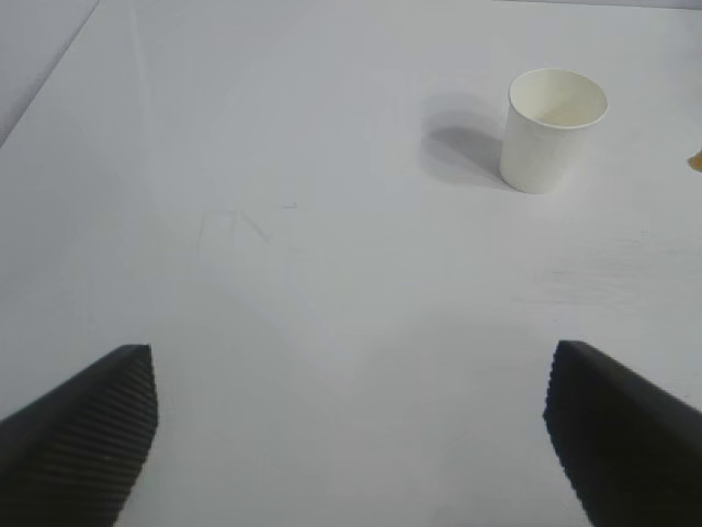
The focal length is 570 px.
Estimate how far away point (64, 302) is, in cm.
42.3
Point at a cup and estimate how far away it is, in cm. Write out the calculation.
Location: (556, 103)
Edges: (546, 191), (562, 69)
Size in pixels = √((562 − 546)² + (191 − 69)²) = 123 px
Physical size ≈ 9.9 cm
Depth = focal length × physical size ÷ size in pixels = 570 × 9.9 ÷ 123 = 45.9 cm
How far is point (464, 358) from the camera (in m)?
0.397
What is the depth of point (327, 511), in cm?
33.8
